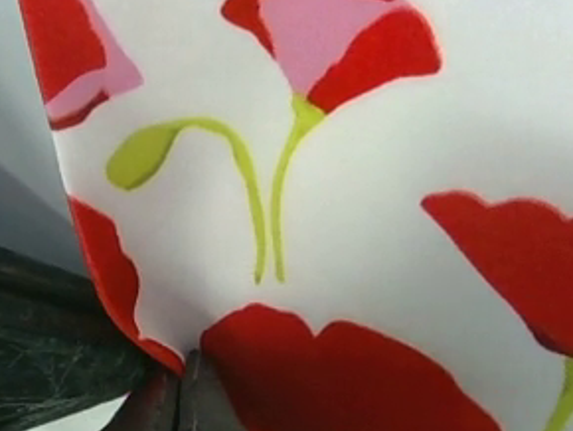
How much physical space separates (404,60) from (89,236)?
0.067 m

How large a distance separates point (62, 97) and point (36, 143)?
1.3 centimetres

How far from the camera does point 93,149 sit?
144 millimetres

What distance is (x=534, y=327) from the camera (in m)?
0.133

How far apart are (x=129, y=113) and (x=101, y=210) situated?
21mm

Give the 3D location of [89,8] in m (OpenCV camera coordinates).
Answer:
(-0.034, -0.035, 0.133)

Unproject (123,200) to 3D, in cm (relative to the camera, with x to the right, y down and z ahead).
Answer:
(-3.1, -0.3, 14.6)

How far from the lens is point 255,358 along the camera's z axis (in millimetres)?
148

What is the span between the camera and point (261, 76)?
0.427 ft

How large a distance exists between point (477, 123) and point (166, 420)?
0.213 feet

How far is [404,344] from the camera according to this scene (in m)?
0.141

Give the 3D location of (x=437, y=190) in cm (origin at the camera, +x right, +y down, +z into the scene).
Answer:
(2.4, -0.4, 13.0)

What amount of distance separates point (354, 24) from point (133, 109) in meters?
0.042

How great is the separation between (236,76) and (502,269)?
0.178 feet

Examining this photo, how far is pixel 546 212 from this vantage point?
0.125 m

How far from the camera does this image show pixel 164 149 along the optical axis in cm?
13.9

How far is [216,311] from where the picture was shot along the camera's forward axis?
0.482 ft

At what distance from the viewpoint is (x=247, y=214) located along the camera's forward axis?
13.9cm
